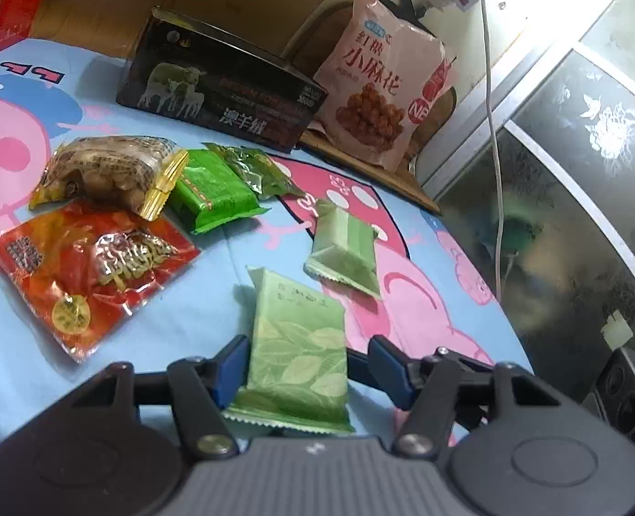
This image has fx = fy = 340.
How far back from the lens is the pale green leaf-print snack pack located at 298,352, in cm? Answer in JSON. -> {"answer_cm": 14.7}
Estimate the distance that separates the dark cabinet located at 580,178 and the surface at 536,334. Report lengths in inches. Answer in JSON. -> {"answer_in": 12.3}
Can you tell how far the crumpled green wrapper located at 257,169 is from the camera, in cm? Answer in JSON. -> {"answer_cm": 26.2}
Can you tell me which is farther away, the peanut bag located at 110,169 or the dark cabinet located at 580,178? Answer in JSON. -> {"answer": "dark cabinet"}
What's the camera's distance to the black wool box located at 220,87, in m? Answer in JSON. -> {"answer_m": 0.269}
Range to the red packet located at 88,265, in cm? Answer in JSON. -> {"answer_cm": 12.0}
